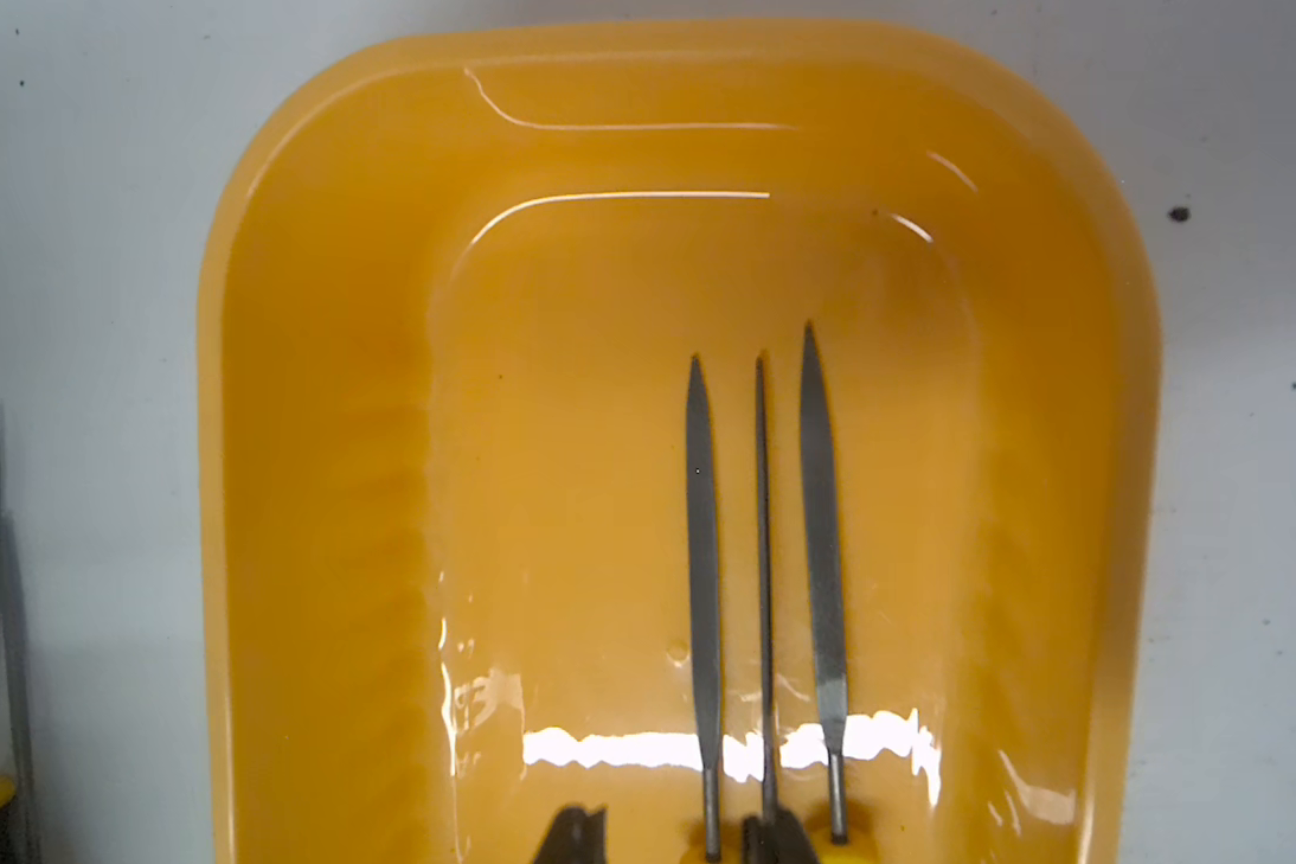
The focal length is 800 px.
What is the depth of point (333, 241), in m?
0.172
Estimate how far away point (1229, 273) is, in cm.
17.1
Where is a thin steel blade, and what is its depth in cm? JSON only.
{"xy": [821, 494], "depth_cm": 19.2}
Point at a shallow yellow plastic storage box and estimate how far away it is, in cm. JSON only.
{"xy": [513, 217], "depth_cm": 20.3}
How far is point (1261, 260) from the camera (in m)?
0.170
